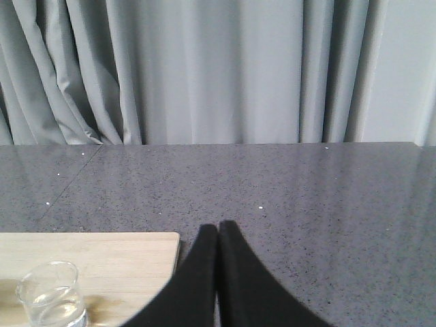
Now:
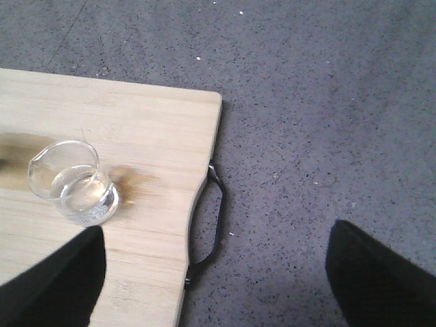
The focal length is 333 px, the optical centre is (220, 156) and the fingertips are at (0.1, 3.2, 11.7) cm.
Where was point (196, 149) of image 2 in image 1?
[158, 275]
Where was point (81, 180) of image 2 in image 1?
[59, 302]
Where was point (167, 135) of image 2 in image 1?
[133, 267]
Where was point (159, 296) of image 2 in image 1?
out of view
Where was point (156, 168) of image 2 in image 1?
[122, 294]
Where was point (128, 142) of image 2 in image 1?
[99, 276]
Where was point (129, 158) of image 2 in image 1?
[99, 288]
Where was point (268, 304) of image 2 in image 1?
out of view
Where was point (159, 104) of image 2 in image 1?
[127, 245]
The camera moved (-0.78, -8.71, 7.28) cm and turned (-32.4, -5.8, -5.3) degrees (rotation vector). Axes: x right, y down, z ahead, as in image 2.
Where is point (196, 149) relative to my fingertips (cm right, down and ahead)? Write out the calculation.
Same point in image 1: (158, 275)
Lens distortion: small
With the camera's turn undone = (158, 275) rotated by (32.4, 5.8, 5.3) degrees = (193, 76)
Shift in y = 76 - 149 = -73 px
Pixels from centre = 76 - 156 = -80 px
Depth = (focal length · move down - pixels from centre · move ahead) / shift = (333 · (-8.71) - (-80) · 7.28) / (-73) = (-2900.43 - (-582.4)) / (-73) = -2318.03 / (-73) = 31.8 cm
Right of the camera = (x - centre x) · depth / focal length = (196 - 220) · 31.8 / 333 = -2.3 cm
Down from the camera = (y - centre y) · depth / focal length = (149 - 156) · 31.8 / 333 = -0.7 cm
From the fingertips = (right, down, depth) - fingertips = (-2.3, -0.7, 31.8) - (0.1, 3.2, 11.7) = (-2.4, -3.9, 20.1) cm
Between the fingers? no
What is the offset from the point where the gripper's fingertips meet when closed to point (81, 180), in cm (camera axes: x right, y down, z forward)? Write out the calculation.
Same point in image 1: (59, 302)
Lens distortion: small
With the camera's turn undone = (59, 302) rotated by (32.4, 5.8, 5.3) degrees = (105, 91)
Shift in y = 91 - 180 = -89 px
Pixels from centre = 91 - 156 = -65 px
Depth = (focal length · move down - pixels from centre · move ahead) / shift = (333 · (-8.71) - (-65) · 7.28) / (-89) = (-2900.43 - (-473.2)) / (-89) = -2427.23 / (-89) = 27.3 cm
Right of the camera = (x - centre x) · depth / focal length = (81 - 220) · 27.3 / 333 = -11.4 cm
Down from the camera = (y - centre y) · depth / focal length = (180 - 156) · 27.3 / 333 = 2.0 cm
From the fingertips = (right, down, depth) - fingertips = (-11.4, 2.0, 27.3) - (0.1, 3.2, 11.7) = (-11.5, -1.2, 15.6) cm
Between the fingers? no
